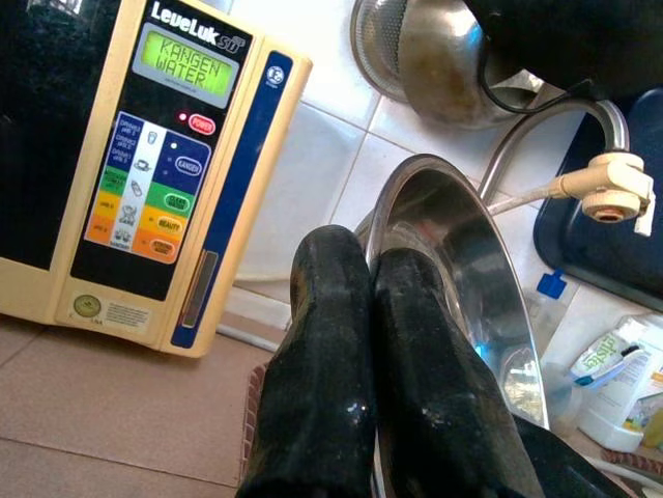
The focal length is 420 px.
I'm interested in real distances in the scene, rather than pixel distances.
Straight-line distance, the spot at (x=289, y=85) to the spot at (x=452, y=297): 20cm.
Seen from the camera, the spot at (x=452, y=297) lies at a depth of 23cm.
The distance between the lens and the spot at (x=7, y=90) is 27cm.
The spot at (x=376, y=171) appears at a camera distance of 52cm.
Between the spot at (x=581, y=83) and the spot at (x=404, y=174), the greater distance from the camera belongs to the spot at (x=581, y=83).
